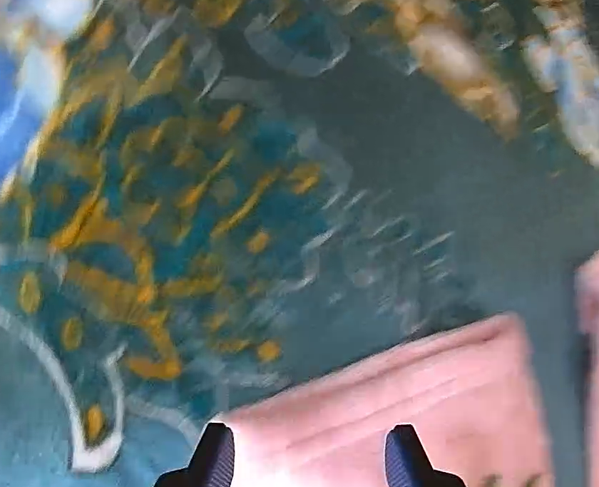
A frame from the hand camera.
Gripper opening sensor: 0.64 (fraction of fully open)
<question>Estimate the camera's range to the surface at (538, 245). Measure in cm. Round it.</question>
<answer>approximately 26cm</answer>
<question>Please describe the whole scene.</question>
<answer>The camera looks down at a dark teal fabric surface with a gold, white and blue decorative pattern. A folded pink cloth lies at the bottom, near two dark gripper fingertips, and a bit more pink shows at the right edge. The picture is somewhat blurry.</answer>
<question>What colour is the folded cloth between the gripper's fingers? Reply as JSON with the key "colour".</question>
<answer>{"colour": "pink"}</answer>
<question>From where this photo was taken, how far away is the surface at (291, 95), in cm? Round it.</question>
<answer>approximately 20cm</answer>
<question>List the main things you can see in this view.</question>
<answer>Patterned fabric, pink cloth, two gripper fingertips</answer>
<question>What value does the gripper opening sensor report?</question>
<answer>The gripper opening sensor reads 0.64 of fully open.</answer>
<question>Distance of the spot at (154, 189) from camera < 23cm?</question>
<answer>yes</answer>
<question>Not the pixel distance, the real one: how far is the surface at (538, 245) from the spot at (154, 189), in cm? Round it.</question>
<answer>approximately 24cm</answer>
